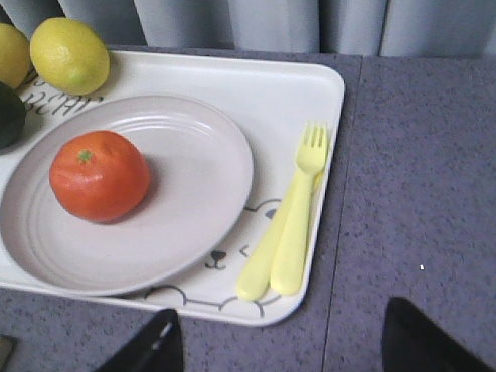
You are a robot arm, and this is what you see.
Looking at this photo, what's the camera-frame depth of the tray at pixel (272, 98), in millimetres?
That's 463 mm.

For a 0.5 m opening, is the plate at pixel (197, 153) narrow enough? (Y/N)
Y

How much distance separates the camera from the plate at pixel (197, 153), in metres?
Depth: 0.430 m.

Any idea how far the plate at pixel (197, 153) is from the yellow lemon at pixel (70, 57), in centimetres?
Approximately 14.2 cm.

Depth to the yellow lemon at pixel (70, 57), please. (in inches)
Close to 17.3 in.

